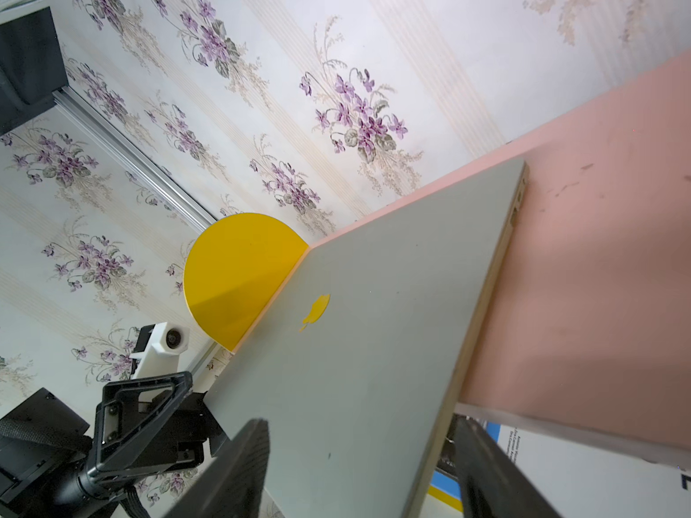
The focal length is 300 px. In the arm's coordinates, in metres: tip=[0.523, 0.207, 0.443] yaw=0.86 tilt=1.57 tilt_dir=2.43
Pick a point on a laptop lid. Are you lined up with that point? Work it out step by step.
Laptop lid: at (378, 345)
Spot straight below the gripper: (404, 471)
Error right in the picture ≈ -0.006 m
Error up in the picture ≈ 0.064 m
Picture right, in the arm's axes = (cos(yaw), sin(yaw)) = (cos(0.86), sin(0.86)) = (0.652, 0.758)
Picture up, in the arm's axes = (-sin(yaw), cos(yaw)) = (-0.758, 0.652)
Move = error right × picture right + error up × picture up = -0.006 × (0.652, 0.758) + 0.064 × (-0.758, 0.652) = (-0.052, 0.037) m
Target = tip + move = (0.523, 0.207) + (-0.052, 0.037) = (0.471, 0.244) m
Length of the move = √((-0.052)² + 0.037²) = 0.064 m
Lined up (within 0.02 m)? 0.064 ≥ 0.02, so no
